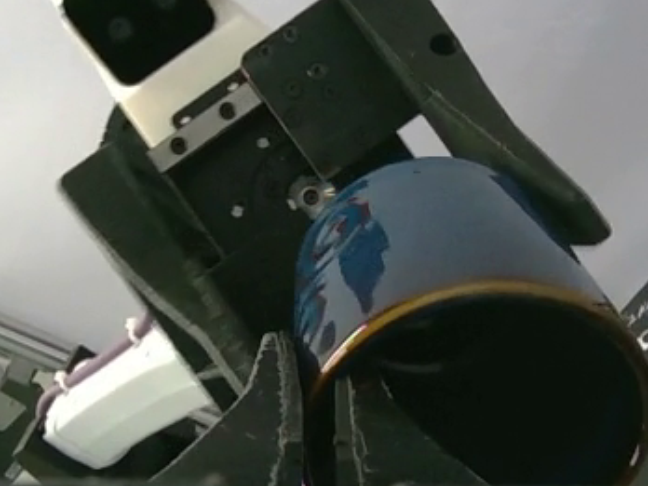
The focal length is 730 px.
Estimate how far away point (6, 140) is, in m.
0.764
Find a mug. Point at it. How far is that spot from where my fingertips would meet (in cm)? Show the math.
Where the fingertips would meet: at (322, 349), depth ≈ 14.9 cm
Mug: at (438, 287), depth ≈ 11.4 cm
Forward = object depth - fingertip depth = 11.4 - 14.9 = -3.5 cm
Right of the fingertips ≈ 1.8 cm
Down from the fingertips ≈ -1.4 cm
Distance = sqrt(forward^2 + right^2 + down^2) = sqrt((-3.5)^2 + 1.8^2 + (-1.4)^2) = 4.2 cm
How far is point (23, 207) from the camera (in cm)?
80.7
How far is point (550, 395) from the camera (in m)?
0.148
